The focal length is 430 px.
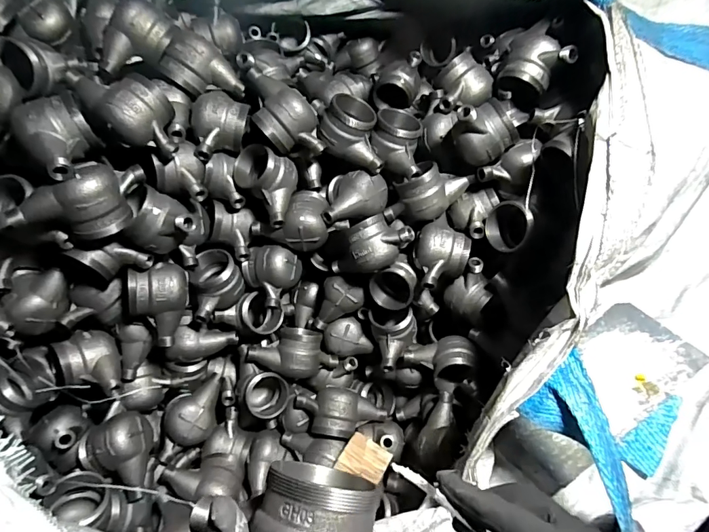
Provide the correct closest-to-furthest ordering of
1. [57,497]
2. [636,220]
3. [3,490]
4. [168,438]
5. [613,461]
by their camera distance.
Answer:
[3,490]
[613,461]
[636,220]
[57,497]
[168,438]

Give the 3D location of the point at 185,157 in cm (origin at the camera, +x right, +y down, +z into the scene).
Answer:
(-25.6, -16.5, 65.0)

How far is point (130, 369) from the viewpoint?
70.2 centimetres

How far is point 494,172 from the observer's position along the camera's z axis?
0.673 meters

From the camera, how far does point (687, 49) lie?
598 millimetres

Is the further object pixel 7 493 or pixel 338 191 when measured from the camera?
pixel 338 191

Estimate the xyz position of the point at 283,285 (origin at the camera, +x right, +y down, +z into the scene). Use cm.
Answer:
(-12.0, 3.3, 73.1)

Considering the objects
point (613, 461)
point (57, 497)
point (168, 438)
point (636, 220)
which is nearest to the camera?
point (613, 461)

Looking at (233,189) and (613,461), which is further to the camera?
(233,189)

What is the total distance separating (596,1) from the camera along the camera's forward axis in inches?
22.85

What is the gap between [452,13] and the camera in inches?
32.56

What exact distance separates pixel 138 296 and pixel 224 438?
11.98 inches

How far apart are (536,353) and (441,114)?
1.378 ft

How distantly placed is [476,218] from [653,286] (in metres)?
0.263

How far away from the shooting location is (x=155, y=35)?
2.088ft

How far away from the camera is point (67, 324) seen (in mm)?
649

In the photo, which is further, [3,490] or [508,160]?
[508,160]

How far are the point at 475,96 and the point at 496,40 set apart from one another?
249mm

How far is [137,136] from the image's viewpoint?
1.912 feet

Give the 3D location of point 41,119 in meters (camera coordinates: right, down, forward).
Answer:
(-0.379, -0.178, 0.520)

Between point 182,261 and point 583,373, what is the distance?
59.1 centimetres

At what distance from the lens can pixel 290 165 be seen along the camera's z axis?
0.699 metres

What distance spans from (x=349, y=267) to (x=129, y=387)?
416mm
